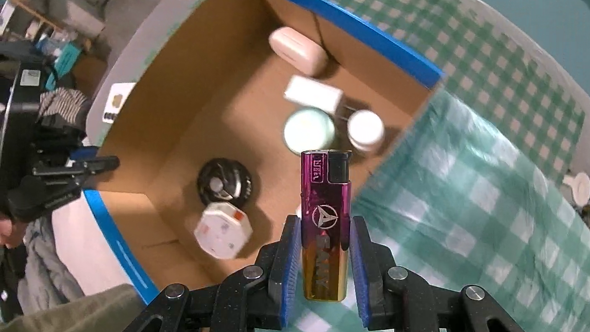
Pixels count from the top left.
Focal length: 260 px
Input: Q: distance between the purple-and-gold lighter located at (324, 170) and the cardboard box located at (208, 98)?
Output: Around 25.4 cm.
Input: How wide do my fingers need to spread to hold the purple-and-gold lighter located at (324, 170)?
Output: Just about 2.2 cm.
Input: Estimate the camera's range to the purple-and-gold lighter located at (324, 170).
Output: About 11.5 cm.
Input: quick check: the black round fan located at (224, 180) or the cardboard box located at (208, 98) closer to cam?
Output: The black round fan is closer.
